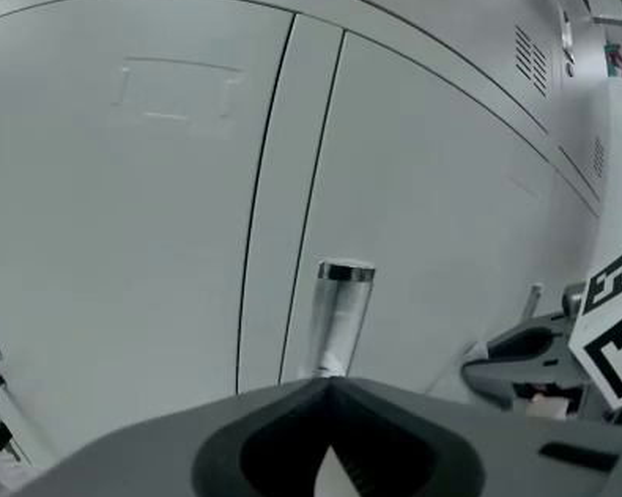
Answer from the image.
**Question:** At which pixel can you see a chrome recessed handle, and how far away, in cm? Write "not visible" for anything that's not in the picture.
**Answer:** (x=337, y=318), 16.0 centimetres

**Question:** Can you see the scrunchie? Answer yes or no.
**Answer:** No.

